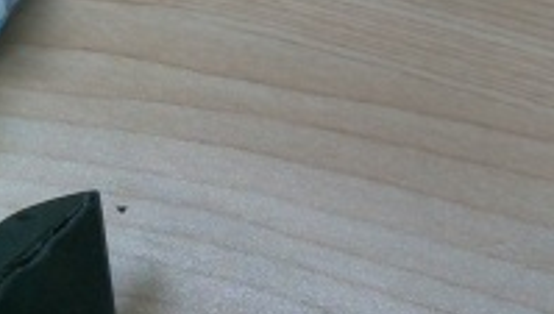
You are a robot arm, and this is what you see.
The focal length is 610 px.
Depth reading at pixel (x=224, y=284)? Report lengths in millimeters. I'd say 99 mm.
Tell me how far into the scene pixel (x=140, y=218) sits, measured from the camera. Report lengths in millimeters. Estimated at 106 mm.
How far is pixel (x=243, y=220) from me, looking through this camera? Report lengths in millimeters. It's about 104 mm away.
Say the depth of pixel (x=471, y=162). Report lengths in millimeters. Depth: 104 mm.
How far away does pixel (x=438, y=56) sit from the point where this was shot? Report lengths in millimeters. 116 mm from the camera.
